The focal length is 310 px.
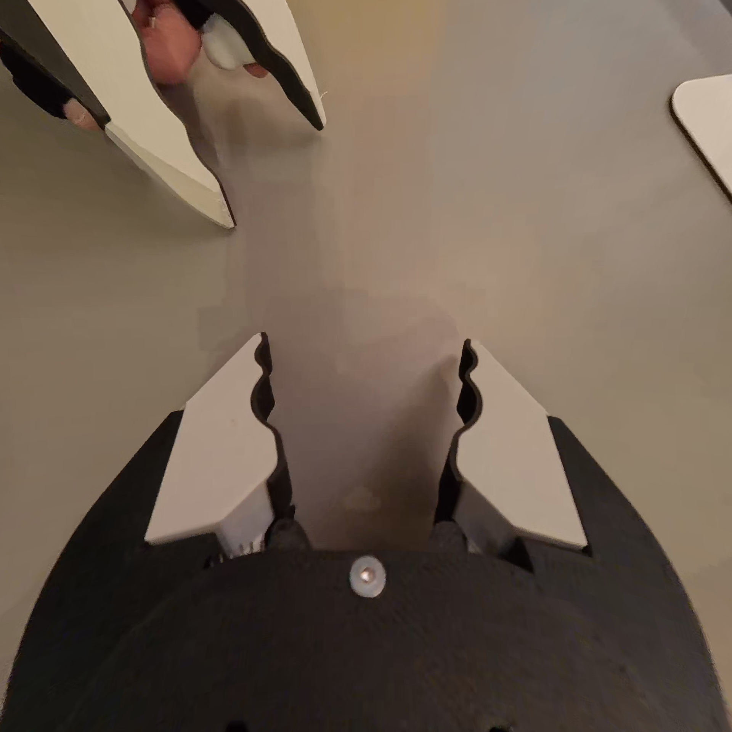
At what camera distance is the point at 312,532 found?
0.13 m

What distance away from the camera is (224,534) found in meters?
0.06

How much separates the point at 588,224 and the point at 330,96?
0.593 feet

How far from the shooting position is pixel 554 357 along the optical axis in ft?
0.54

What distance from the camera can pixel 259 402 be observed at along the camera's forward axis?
96 mm

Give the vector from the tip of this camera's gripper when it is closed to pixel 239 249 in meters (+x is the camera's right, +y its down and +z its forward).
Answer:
(-0.068, -0.047, 0.010)

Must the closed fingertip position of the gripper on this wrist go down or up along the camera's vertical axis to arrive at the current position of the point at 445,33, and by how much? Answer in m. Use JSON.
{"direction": "up", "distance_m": 0.225}

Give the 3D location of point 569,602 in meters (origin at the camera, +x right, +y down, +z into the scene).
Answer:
(0.033, 0.039, 0.051)

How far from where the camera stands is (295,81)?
158mm

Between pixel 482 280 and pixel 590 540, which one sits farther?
pixel 482 280

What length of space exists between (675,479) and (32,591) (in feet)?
0.93

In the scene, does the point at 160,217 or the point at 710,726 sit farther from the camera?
the point at 160,217

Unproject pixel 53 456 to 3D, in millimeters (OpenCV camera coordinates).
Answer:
(-132, 38, 129)

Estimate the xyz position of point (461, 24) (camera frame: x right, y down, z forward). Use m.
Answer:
(0.071, -0.251, 0.226)

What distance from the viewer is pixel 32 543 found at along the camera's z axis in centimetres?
12.1

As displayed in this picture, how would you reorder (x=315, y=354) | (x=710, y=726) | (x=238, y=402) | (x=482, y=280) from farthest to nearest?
(x=482, y=280) → (x=315, y=354) → (x=238, y=402) → (x=710, y=726)

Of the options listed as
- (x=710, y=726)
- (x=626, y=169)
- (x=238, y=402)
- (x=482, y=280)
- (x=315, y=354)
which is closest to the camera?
(x=710, y=726)

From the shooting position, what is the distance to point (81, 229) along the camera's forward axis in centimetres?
15.7

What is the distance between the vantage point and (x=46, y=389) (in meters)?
0.14

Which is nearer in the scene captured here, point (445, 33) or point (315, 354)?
point (315, 354)

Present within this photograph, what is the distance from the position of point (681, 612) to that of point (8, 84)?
1.137ft

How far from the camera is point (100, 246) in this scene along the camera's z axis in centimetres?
15.5

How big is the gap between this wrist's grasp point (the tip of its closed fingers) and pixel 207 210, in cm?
9.9

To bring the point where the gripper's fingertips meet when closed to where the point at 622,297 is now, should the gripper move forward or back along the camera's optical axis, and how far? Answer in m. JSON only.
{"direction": "forward", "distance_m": 0.025}

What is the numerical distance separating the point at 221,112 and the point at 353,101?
8.2cm

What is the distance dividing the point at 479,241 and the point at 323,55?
0.17m
